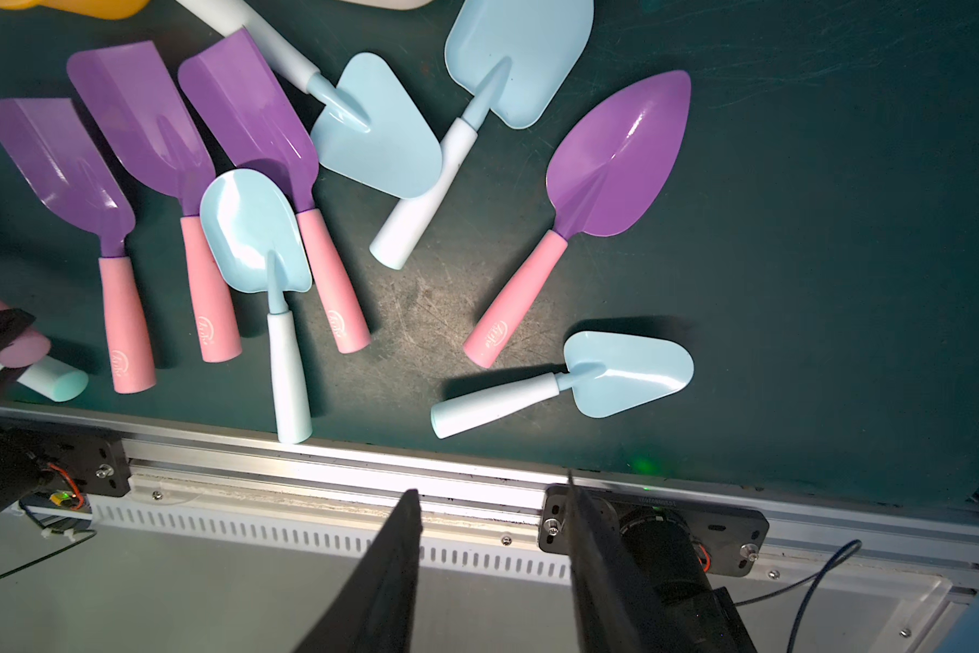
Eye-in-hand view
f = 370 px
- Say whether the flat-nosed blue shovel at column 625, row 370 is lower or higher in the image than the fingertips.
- higher
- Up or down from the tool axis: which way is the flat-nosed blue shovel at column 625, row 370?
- down
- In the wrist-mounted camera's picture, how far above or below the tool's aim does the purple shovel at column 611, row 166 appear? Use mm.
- up 58 millimeters
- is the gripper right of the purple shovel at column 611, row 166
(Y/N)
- N
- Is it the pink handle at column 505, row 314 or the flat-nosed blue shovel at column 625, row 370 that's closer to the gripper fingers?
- the pink handle
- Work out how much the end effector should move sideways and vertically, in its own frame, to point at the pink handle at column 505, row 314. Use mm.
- right 12 millimeters / down 30 millimeters
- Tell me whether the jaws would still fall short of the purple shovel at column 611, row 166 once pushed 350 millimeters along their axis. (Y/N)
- N
